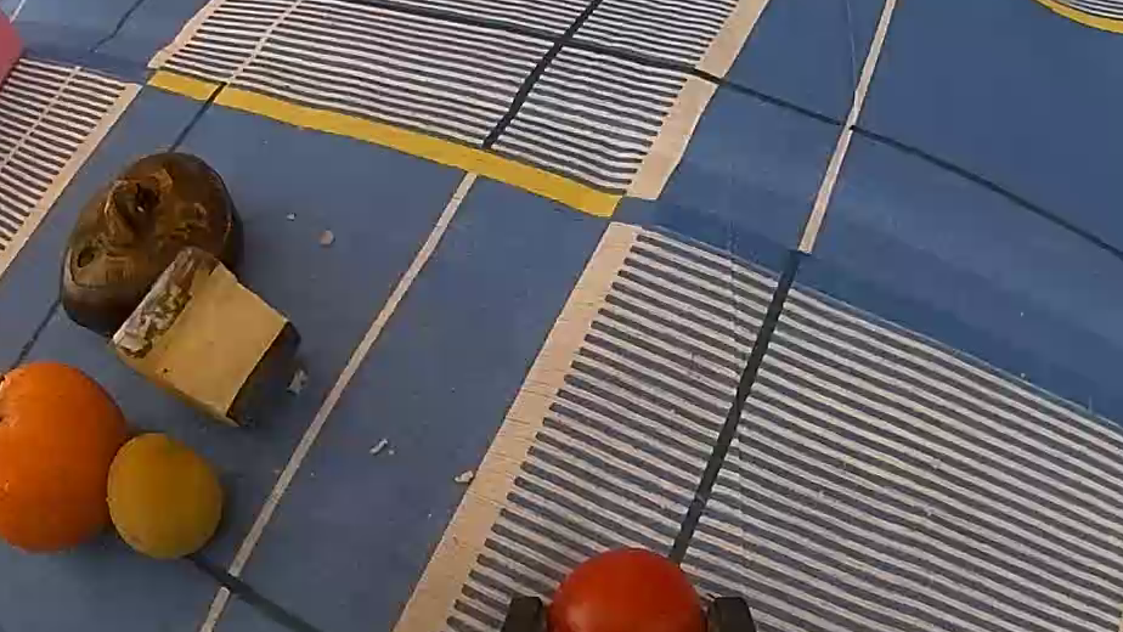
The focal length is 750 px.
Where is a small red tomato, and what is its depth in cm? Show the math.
Pixel: (627, 626)
Endpoints: (547, 627), (707, 627)
Size in the image = 707 - 547 = 160 px
Real size ≈ 2.5 cm
Depth = focal length · real size / size in the image = 750 · 2.5 / 160 = 11.7 cm
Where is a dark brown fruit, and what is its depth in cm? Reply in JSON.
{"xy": [151, 241], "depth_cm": 13.8}
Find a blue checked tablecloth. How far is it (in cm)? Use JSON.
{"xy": [947, 362], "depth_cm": 14.7}
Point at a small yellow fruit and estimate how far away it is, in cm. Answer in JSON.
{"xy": [165, 496], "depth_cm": 11.9}
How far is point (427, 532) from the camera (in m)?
0.135
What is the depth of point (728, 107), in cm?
17.3
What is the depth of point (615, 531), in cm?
13.5
